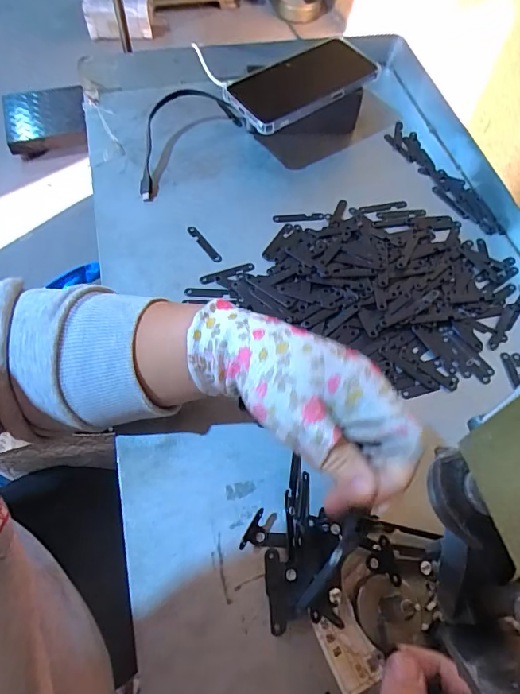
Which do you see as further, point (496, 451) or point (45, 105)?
point (45, 105)

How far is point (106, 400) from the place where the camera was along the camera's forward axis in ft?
0.976

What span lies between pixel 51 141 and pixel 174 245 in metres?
1.501

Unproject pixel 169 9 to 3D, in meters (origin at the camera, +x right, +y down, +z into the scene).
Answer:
(-0.430, -1.610, 2.186)

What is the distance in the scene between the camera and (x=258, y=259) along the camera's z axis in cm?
42.7

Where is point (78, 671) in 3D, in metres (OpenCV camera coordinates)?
(-0.142, 0.253, 0.351)

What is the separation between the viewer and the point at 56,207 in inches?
64.64

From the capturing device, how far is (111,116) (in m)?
0.529

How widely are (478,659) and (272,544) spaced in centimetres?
15.8

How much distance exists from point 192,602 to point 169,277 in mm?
264

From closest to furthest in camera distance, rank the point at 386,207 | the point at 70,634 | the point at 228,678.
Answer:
1. the point at 228,678
2. the point at 70,634
3. the point at 386,207

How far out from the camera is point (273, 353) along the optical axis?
25.0 cm

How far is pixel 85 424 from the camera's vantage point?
1.028 feet

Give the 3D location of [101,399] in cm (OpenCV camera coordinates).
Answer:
(-10.4, 3.5, 29.8)

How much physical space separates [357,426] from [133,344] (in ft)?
0.477

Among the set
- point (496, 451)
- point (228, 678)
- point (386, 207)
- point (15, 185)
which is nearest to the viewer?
point (496, 451)

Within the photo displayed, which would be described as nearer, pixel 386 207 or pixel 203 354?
pixel 203 354

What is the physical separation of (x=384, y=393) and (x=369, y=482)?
48mm

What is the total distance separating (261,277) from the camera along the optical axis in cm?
41.8

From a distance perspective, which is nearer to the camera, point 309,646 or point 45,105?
point 309,646

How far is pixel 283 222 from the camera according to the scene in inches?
17.93

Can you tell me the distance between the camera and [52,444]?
0.482 metres

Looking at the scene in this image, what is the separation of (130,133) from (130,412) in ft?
1.193
